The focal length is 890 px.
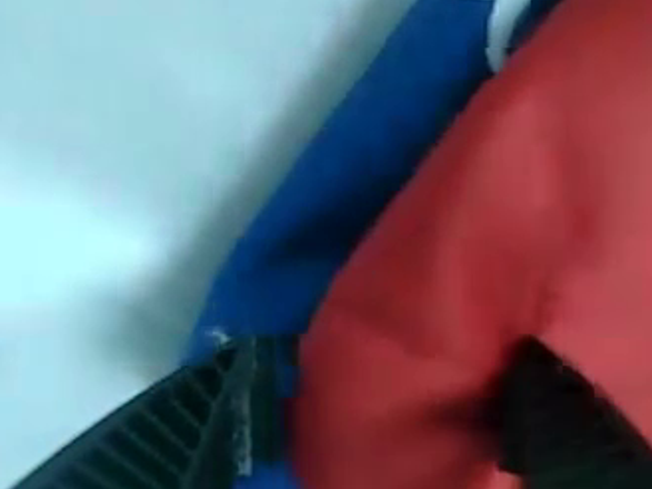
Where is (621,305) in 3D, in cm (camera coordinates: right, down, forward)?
(4.4, 0.9, 13.5)

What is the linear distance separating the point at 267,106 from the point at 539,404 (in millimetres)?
58

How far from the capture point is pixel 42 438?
14.9cm

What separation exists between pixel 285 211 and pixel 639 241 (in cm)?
5.1

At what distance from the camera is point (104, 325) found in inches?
5.64

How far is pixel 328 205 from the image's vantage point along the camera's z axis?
0.427 feet

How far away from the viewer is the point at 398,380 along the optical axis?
0.121m

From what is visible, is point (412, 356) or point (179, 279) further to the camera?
point (179, 279)

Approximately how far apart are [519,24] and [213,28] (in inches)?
1.70

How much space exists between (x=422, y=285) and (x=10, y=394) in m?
0.072

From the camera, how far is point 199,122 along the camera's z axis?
13.3cm

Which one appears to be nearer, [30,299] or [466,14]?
[466,14]

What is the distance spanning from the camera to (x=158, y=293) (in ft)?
0.466

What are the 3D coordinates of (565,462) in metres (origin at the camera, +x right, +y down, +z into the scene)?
(0.027, 0.025, 0.102)

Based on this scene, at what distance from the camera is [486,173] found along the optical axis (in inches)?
4.59

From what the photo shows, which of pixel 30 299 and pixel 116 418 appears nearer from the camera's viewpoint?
pixel 116 418

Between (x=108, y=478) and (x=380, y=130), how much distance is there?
0.192 ft

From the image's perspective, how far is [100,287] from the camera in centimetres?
14.1

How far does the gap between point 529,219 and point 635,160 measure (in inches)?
0.66

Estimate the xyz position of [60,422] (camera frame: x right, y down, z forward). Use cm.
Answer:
(-4.4, 2.9, 14.8)

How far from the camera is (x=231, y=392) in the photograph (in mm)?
119
